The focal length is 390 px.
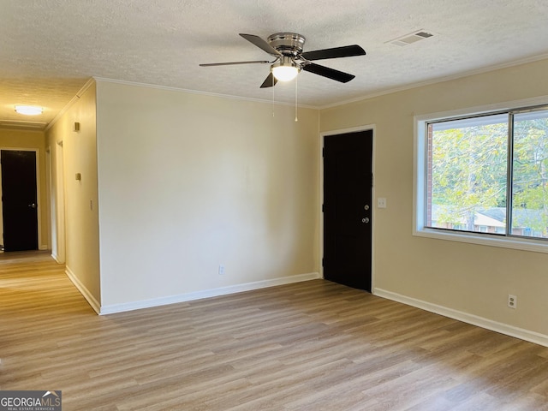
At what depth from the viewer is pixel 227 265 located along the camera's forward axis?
5.04m

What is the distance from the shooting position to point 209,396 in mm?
2615

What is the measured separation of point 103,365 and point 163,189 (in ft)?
6.74

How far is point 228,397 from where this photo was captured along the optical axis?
260 cm

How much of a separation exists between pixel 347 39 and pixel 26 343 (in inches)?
146

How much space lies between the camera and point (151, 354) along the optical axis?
3.23m

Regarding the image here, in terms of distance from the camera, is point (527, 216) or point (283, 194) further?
point (283, 194)

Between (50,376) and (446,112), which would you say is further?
(446,112)

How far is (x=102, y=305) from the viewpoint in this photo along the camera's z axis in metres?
4.19

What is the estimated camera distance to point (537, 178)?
11.5 ft

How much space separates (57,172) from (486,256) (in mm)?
6560

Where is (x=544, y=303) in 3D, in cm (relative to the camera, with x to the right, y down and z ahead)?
(236, 86, 342)

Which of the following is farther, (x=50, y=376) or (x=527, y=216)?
(x=527, y=216)

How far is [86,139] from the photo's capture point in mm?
4539

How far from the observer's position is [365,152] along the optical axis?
508 centimetres

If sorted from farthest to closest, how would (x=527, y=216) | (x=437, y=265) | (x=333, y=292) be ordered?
(x=333, y=292)
(x=437, y=265)
(x=527, y=216)

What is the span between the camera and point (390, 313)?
14.0ft

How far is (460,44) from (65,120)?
5327mm

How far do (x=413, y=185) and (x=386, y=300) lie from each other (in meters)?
1.43

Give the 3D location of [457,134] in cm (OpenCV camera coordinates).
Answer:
(197, -76, 419)

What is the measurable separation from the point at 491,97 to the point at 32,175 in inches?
334

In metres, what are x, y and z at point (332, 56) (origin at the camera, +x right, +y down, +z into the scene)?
(0.39, -1.00, 2.61)

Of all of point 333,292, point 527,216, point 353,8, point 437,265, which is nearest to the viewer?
point 353,8
